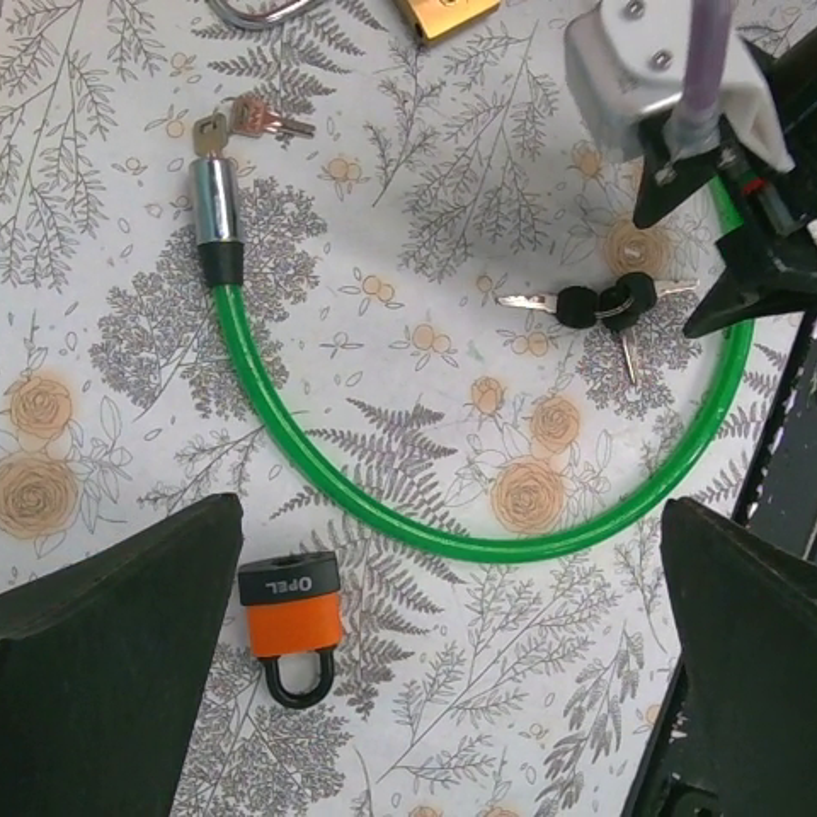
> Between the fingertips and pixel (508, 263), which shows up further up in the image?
Pixel (508, 263)
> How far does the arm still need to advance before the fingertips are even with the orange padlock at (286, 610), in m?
0.065m
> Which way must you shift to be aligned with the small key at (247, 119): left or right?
Left
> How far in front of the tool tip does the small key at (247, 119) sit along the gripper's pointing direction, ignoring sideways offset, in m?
0.259m
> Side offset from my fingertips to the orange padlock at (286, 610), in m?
Left by 0.078m
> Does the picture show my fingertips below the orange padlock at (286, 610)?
No
